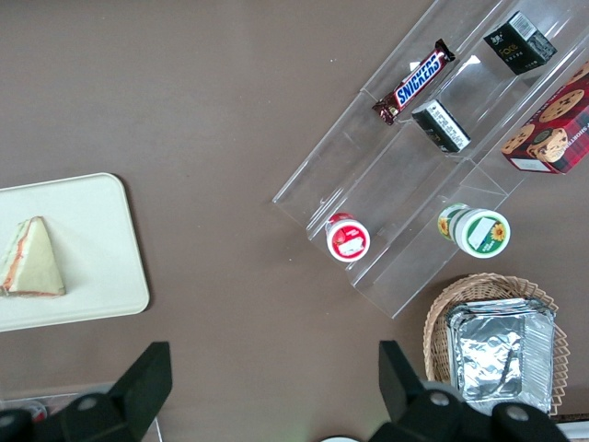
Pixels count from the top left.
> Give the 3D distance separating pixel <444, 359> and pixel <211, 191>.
About 49.4 centimetres.
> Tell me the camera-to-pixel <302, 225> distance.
About 62.6 centimetres from the camera.
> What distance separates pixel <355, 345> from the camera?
Pixel <355, 345> sits about 66.5 centimetres away.
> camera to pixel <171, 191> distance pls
That's 62.0 centimetres.
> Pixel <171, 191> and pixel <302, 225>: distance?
Roughly 22.9 centimetres in a straight line.
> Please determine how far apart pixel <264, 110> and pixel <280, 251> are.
Straight line: 23.7 centimetres.
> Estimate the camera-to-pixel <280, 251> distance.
Pixel <280, 251> sits about 63.4 centimetres away.
